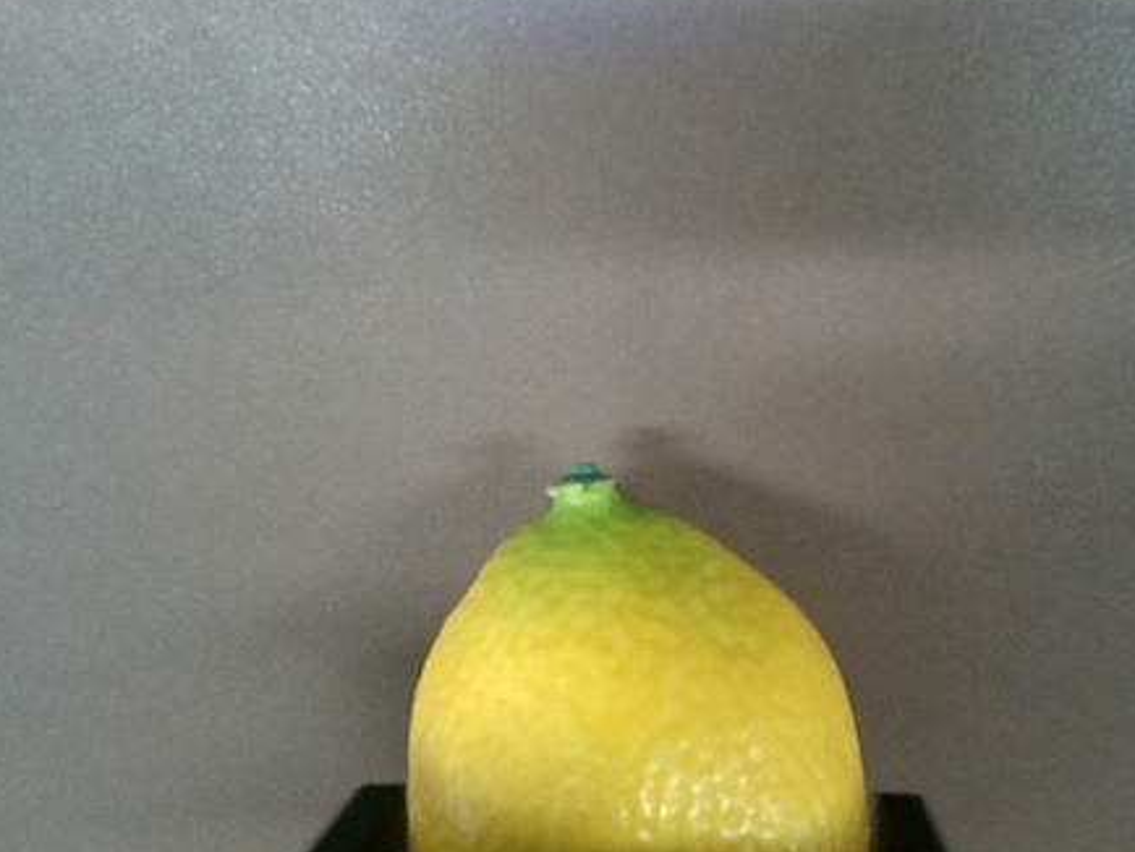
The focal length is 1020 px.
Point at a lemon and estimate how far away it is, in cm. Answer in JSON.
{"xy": [639, 806], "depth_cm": 11.3}
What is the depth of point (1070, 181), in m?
0.14
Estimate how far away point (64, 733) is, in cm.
17.3
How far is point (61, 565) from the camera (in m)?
0.16
